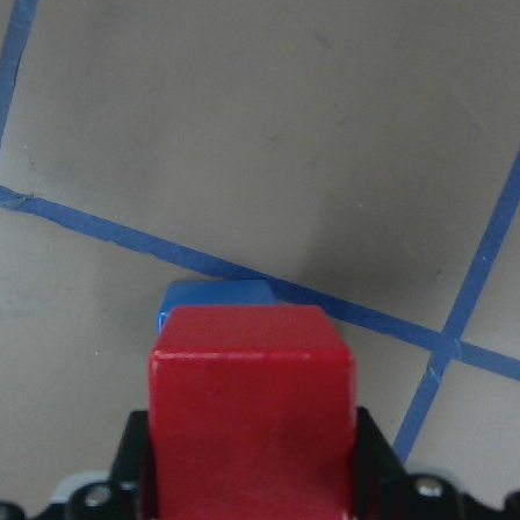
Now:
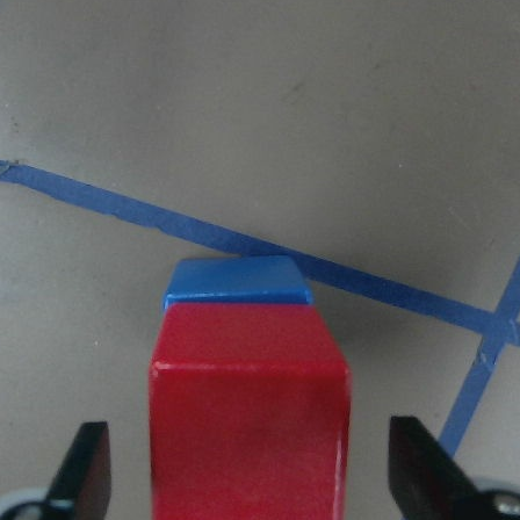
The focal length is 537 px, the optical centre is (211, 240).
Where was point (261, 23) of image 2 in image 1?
[244, 84]
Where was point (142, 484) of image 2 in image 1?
hidden
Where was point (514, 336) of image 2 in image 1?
[458, 352]
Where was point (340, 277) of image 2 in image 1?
[309, 300]
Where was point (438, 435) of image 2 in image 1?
[393, 440]
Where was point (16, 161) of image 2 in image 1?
[32, 195]
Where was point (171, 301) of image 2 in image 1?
[164, 315]
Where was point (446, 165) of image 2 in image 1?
[399, 206]
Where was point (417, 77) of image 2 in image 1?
[375, 132]
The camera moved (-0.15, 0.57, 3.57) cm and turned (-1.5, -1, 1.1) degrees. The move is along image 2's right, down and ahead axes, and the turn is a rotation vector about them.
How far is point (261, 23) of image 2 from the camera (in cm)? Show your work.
Match in image 1: (244, 84)
Lens distortion: small
Corrected for the turn = (244, 84) rotated by (1.5, 1, -1.1) degrees = (251, 68)
Shift in y = 68 − 23 = 45 px
Pixels from centre = 68 − 240 = -172 px
Depth = (focal length × move down − pixels from centre × move ahead) / shift = (537 × 0.57 − (-172) × 3.57) / 45 = (306.09 − (-614.04)) / 45 = 920.13 / 45 = 20.4 cm
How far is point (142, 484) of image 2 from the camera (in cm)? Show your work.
Match in image 1: hidden, so can't triangulate
Depth by eye ≈ 24.6 cm
